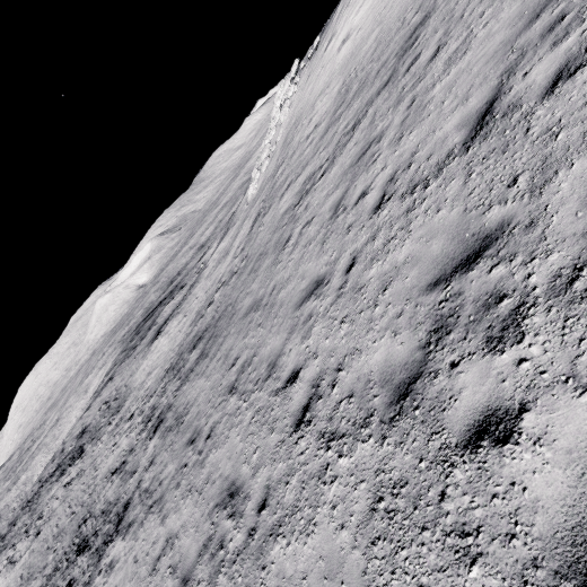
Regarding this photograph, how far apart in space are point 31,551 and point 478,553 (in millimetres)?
32820

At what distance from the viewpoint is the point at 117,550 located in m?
11.9

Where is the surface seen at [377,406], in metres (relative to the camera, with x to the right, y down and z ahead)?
(1.02, 1.36, 4.37)

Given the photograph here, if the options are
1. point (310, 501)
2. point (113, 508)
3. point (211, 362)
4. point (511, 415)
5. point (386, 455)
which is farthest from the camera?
point (113, 508)

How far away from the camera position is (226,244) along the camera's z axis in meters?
26.6

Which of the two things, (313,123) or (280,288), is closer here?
(280,288)

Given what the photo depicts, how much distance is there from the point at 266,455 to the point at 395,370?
122 inches

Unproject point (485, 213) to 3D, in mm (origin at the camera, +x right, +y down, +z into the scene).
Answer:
(2303, -956, 4205)

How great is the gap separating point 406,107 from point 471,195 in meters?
4.44

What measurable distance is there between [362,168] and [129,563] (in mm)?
12149

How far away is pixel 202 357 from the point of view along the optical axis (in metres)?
14.8

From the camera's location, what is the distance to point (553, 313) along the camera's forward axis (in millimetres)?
2973

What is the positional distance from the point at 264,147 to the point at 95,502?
919 inches

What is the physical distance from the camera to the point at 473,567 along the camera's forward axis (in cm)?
268

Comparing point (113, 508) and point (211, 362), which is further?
point (113, 508)

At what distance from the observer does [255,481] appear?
20.3 ft

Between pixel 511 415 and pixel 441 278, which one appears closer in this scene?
pixel 511 415

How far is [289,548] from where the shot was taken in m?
4.63

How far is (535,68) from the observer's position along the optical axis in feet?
15.1

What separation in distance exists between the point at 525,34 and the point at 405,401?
566 centimetres

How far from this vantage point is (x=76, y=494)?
964 inches

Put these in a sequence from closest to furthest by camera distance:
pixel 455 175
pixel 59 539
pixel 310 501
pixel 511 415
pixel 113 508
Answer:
pixel 511 415
pixel 310 501
pixel 455 175
pixel 113 508
pixel 59 539

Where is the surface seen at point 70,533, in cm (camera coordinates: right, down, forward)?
(-1173, 1263, 1992)
